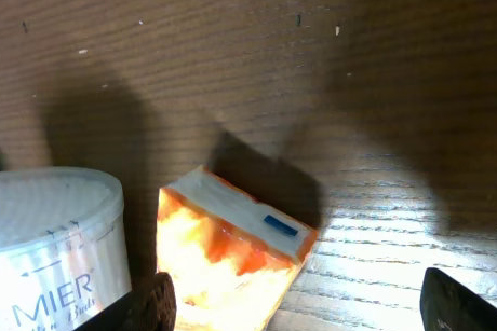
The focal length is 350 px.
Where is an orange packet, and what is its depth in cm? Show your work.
Pixel: (224, 263)
Edges: (156, 245), (275, 311)
Size in pixels = √((275 - 156)² + (311 - 245)²) = 136 px
Physical size ≈ 4.5 cm
Depth = focal length · physical size / size in pixels = 350 · 4.5 / 136 = 11.6 cm
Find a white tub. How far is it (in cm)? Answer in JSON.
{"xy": [29, 250], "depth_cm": 10.8}
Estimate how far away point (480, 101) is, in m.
0.10
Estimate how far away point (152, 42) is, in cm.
13.3
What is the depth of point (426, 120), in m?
0.10
